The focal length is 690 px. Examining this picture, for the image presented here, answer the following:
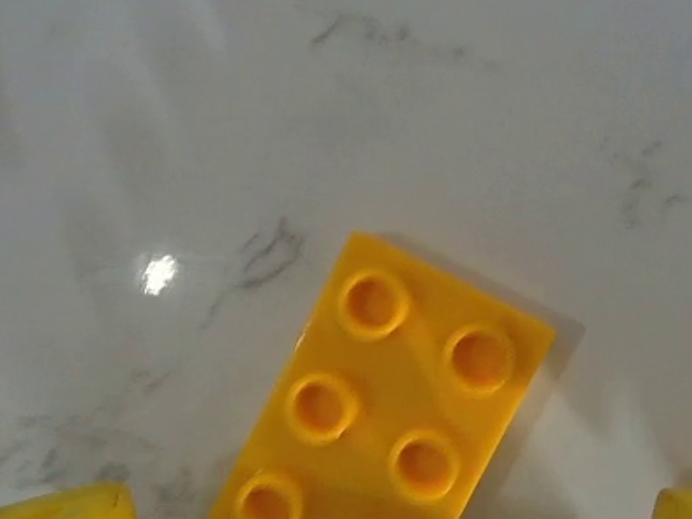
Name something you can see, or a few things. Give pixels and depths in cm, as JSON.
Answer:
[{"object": "eight-stud yellow brick", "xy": [363, 481], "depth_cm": 9.3}]

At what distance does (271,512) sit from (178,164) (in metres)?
0.056

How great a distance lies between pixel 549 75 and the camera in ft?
0.331

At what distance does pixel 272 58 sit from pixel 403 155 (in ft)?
0.087

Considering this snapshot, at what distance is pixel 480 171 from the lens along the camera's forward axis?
0.103m

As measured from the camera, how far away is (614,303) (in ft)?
0.322

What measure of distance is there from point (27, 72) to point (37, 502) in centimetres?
7.2

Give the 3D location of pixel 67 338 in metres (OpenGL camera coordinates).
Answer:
(-0.046, -0.013, -0.117)

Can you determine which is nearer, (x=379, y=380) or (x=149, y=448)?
(x=379, y=380)

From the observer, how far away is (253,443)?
3.87 inches

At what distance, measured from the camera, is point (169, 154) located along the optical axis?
114 mm

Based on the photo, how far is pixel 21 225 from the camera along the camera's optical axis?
4.70 inches

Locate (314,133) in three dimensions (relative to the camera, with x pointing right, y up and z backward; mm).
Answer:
(-5, 20, -109)

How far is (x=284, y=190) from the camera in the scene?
0.109m

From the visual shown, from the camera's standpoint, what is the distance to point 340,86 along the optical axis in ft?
0.354
